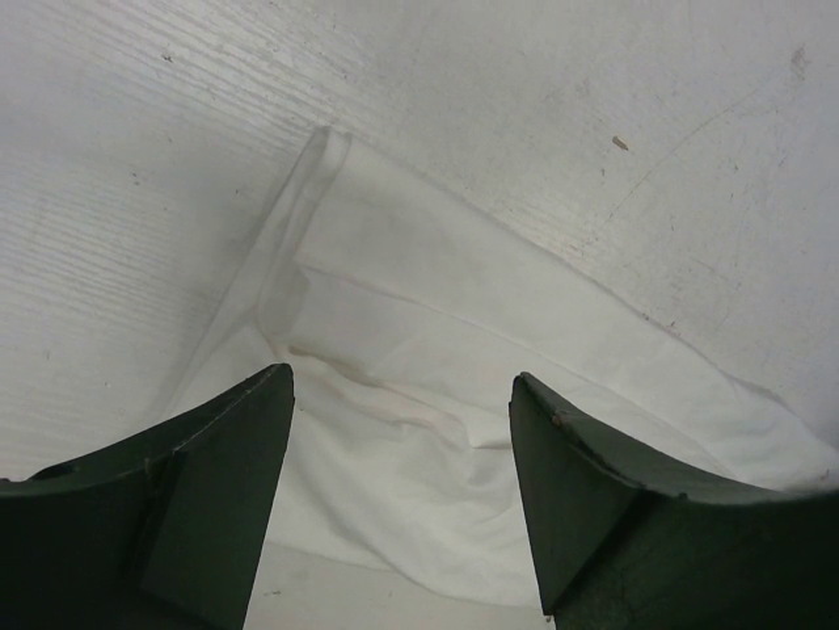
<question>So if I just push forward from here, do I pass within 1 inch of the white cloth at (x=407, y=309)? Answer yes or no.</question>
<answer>no</answer>
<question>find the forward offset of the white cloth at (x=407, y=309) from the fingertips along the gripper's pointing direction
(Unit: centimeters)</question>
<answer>8.9 centimeters</answer>
